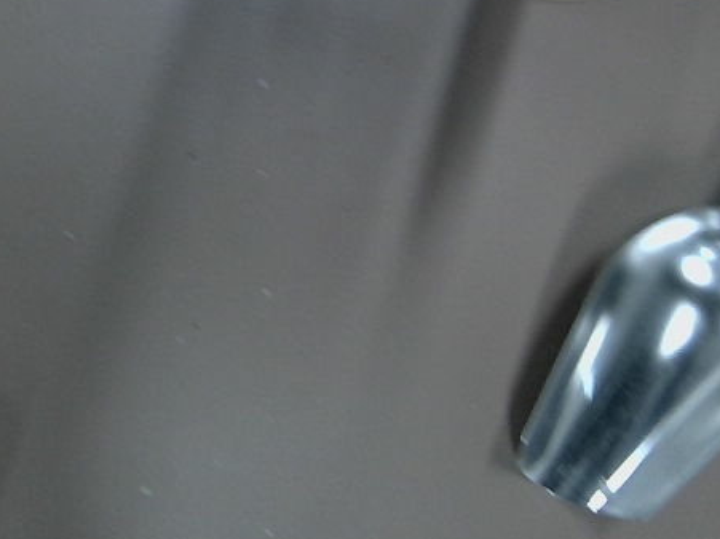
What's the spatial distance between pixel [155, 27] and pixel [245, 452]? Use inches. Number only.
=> 7.4
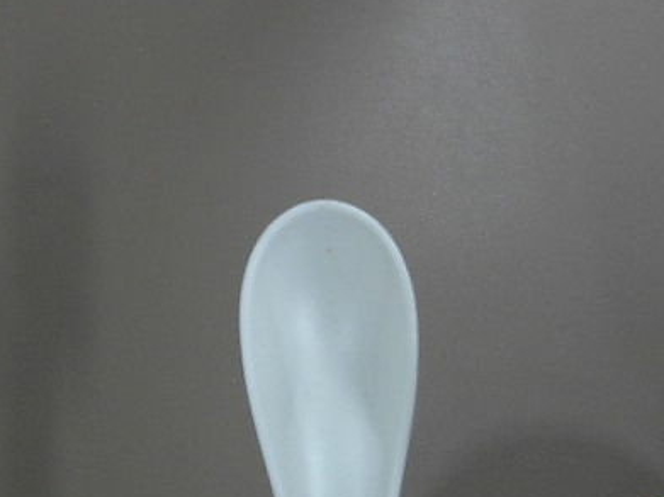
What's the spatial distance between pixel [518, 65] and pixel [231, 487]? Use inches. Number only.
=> 9.7
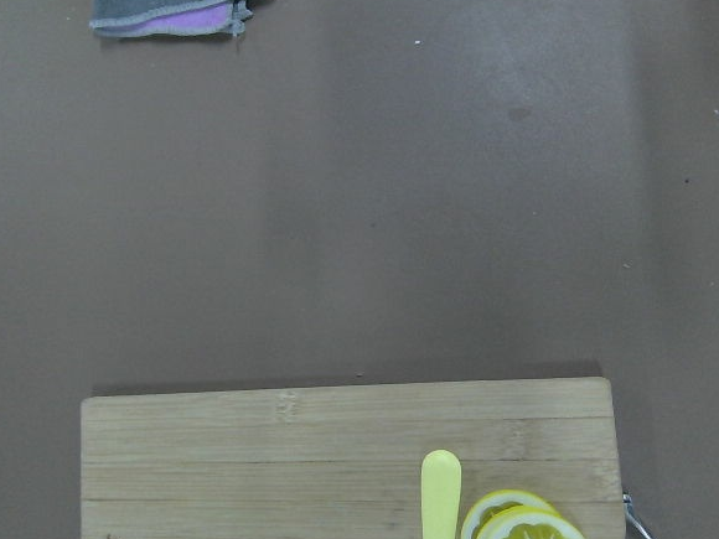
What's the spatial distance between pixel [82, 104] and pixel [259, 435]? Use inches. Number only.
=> 10.9
